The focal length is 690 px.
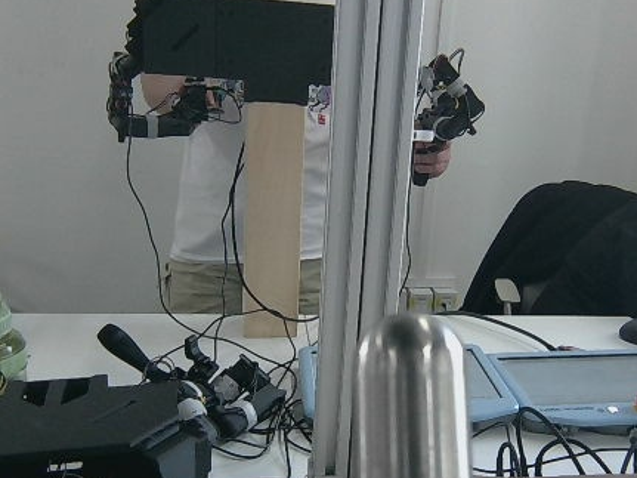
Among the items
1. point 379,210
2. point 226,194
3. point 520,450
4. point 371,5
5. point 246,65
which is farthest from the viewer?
point 226,194

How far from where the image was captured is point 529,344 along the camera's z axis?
1211 mm

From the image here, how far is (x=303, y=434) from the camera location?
899 mm

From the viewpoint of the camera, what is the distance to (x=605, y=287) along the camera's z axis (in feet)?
5.12

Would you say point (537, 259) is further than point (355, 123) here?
Yes

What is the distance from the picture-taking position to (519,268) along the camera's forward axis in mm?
2002

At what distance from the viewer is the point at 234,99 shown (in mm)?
1355

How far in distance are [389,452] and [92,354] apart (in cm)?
109.7

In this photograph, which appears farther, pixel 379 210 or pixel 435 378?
pixel 379 210

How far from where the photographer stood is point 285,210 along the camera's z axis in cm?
116.7

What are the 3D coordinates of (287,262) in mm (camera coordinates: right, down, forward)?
(-53, 41, 1188)

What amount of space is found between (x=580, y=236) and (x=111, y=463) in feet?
5.23

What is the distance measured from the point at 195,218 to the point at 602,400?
93.9 cm

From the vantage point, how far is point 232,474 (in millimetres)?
817

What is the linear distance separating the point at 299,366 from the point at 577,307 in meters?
0.86

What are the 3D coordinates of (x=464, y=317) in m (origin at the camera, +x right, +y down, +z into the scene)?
(0.289, 0.155, 1.338)

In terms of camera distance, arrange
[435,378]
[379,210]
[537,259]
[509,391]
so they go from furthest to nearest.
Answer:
[537,259] → [509,391] → [379,210] → [435,378]

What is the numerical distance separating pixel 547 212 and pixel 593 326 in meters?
0.73

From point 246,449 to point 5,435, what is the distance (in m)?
0.31

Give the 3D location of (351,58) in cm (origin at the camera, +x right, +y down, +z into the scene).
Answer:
(2.4, -12.9, 50.3)

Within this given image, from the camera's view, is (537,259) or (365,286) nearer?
(365,286)

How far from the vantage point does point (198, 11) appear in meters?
1.14

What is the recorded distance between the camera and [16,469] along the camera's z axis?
62.8 centimetres
